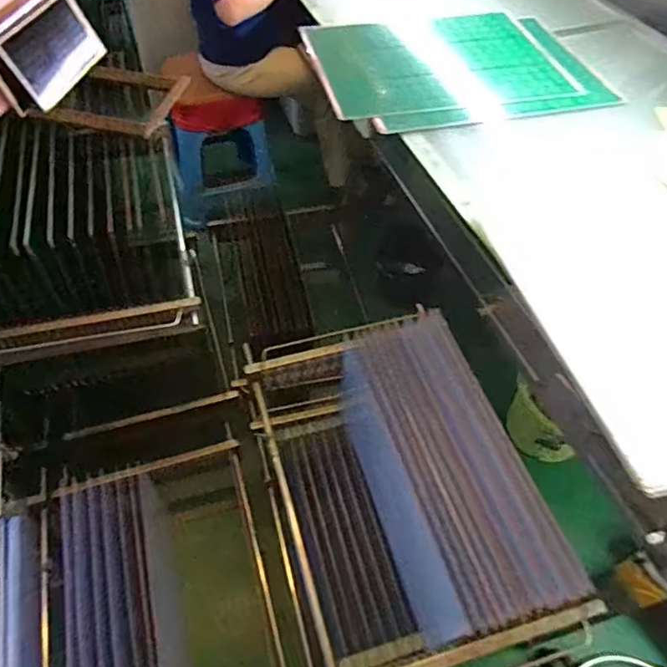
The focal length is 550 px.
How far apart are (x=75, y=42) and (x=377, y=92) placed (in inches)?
28.93

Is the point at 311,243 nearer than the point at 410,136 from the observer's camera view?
No

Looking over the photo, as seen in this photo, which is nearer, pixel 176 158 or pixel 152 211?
pixel 152 211

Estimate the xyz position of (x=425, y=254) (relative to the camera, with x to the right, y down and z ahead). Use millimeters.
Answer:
(279, -247, 1693)

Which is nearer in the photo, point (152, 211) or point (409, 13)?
point (152, 211)

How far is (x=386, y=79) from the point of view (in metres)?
1.370

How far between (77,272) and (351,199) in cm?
93.9

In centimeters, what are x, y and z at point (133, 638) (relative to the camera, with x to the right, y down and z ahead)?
(-35.7, 53.7, 97.7)

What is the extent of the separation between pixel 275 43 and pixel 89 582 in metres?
1.453

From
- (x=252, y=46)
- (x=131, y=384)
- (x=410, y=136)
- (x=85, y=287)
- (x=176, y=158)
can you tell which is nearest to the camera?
(x=85, y=287)

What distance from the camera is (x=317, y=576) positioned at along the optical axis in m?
1.095

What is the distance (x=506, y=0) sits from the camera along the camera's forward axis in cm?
164.0

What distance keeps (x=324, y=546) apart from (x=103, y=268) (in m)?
0.687

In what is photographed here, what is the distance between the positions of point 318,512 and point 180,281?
55.1 centimetres

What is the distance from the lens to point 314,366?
1088 mm

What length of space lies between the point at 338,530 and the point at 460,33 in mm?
1323

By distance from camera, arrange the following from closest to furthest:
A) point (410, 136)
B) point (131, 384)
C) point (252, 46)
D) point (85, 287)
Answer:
1. point (85, 287)
2. point (410, 136)
3. point (131, 384)
4. point (252, 46)

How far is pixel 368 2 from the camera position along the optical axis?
156.5 centimetres

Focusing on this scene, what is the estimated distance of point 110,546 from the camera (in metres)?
1.043

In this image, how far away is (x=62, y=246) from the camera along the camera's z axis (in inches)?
33.10

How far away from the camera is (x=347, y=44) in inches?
52.61

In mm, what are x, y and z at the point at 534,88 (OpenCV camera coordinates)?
(505, -624, 1392)

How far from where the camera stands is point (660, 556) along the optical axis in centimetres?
83.8
